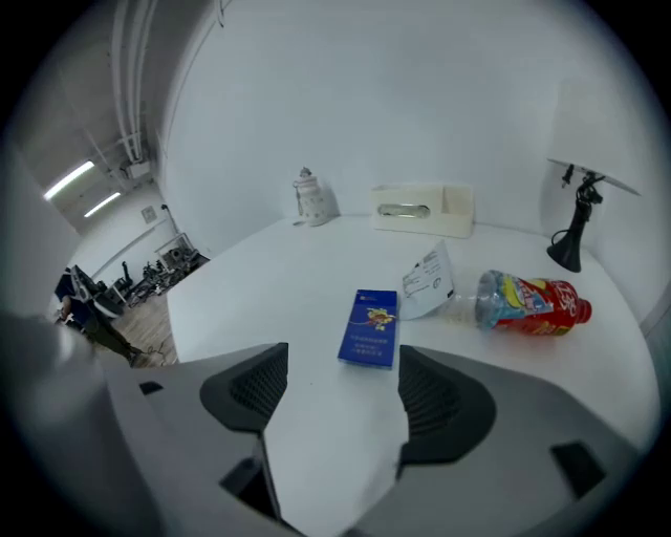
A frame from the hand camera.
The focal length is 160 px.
Checking: how far is the spot at <418, 159> from my camera right now? Report lengths in inches. Number only. 12.5
Checking: how far is the spot at <228, 304> from my camera right now? Report lengths in inches. Number only. 13.7
Checking: how far is the spot at <307, 348> from my camera right now? Report lengths in inches. Number only. 9.1
Checking: how far is the spot at <278, 177> from my camera right now? Report lengths in inches. Number only. 24.0
Checking: how far is the spot at <294, 401> from my camera right now? Report lengths in inches. Number only. 6.7
